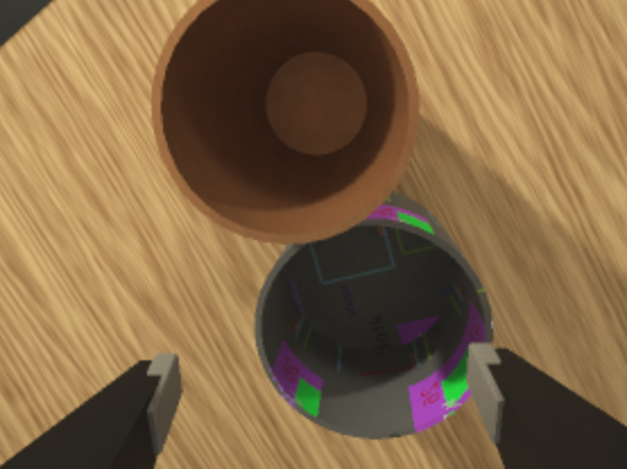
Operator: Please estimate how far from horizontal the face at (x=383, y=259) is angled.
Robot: 0 degrees.
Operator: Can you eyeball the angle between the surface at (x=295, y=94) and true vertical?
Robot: 90 degrees.
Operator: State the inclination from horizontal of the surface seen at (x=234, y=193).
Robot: 84 degrees.
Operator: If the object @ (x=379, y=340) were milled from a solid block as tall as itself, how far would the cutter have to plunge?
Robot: 6 centimetres.
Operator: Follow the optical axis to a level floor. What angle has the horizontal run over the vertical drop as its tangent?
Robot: 17 degrees.
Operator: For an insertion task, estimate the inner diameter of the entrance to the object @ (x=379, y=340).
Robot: 9 centimetres.
